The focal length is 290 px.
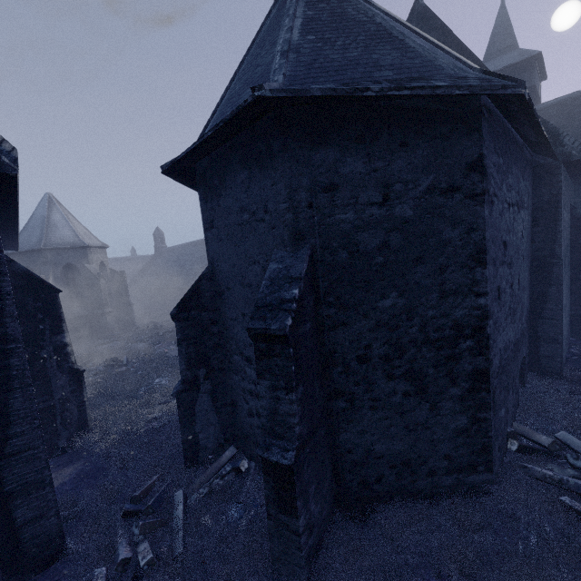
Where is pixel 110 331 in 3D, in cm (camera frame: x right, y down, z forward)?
(-1437, 329, 2317)

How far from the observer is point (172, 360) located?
14.8 m

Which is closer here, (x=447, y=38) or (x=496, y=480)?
(x=496, y=480)

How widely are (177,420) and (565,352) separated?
13023 millimetres

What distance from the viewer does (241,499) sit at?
19.7ft

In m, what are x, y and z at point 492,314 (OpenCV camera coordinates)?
(3.69, 0.44, 5.31)

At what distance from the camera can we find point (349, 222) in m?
4.79

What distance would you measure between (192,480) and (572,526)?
700cm

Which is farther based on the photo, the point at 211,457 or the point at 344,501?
the point at 211,457

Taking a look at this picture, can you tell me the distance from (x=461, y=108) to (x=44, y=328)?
36.6 feet

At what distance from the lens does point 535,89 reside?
1816cm

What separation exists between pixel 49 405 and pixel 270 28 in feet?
36.8

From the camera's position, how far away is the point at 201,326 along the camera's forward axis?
22.1 ft

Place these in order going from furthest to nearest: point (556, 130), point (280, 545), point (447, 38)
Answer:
point (447, 38)
point (556, 130)
point (280, 545)

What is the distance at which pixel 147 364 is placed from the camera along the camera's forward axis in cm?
1527

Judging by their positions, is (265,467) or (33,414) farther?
(33,414)

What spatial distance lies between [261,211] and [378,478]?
17.4 ft

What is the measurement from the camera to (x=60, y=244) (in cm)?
2180

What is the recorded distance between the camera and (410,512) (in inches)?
200

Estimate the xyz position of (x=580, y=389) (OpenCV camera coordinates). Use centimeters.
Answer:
(848, 291, 849)

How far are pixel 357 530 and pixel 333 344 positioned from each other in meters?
3.21

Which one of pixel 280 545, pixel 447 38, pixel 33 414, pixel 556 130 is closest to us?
pixel 280 545

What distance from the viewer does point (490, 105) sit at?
5125 mm
